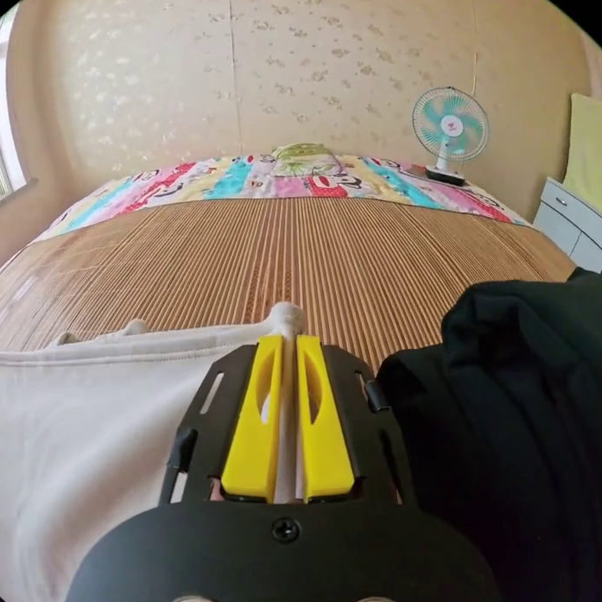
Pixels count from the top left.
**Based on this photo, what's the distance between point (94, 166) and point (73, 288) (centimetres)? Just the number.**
172.2

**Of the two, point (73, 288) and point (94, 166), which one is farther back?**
point (94, 166)

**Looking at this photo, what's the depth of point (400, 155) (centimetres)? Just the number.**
153.1

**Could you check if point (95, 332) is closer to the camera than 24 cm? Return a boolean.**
false

